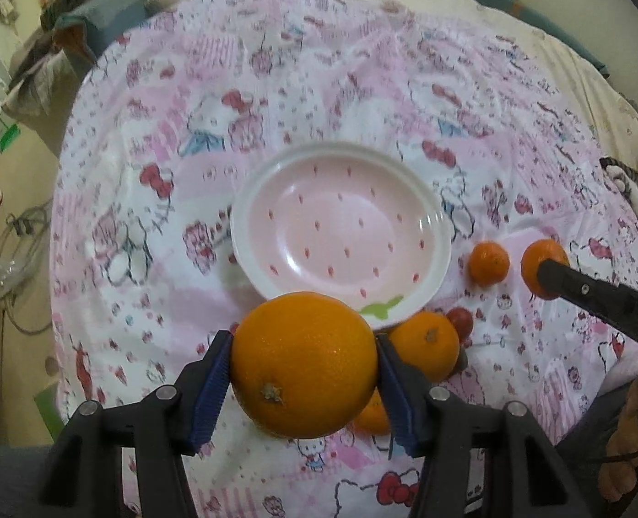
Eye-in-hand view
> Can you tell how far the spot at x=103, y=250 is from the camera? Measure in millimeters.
217
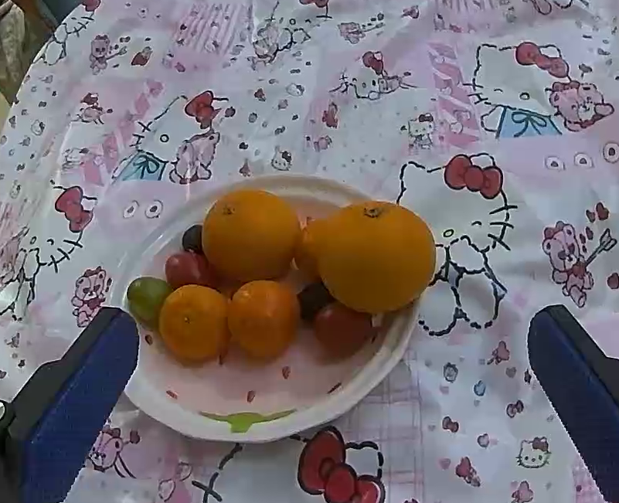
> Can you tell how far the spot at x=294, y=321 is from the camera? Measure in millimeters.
265
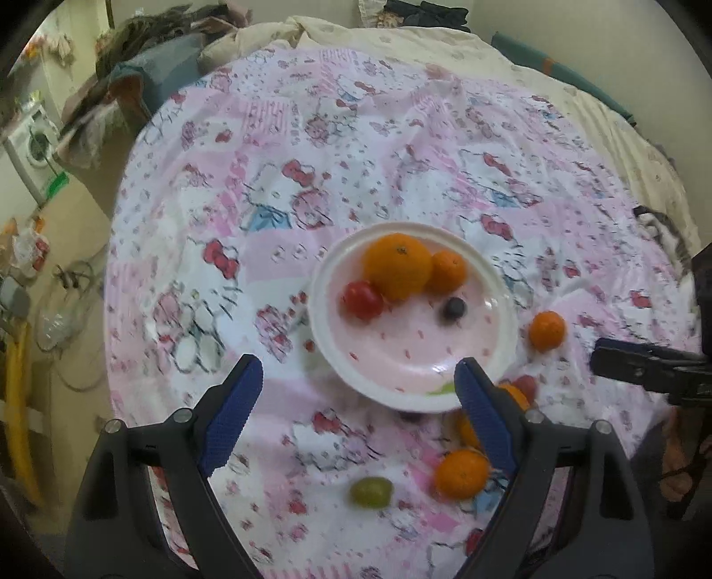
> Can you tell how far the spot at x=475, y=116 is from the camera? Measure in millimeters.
420
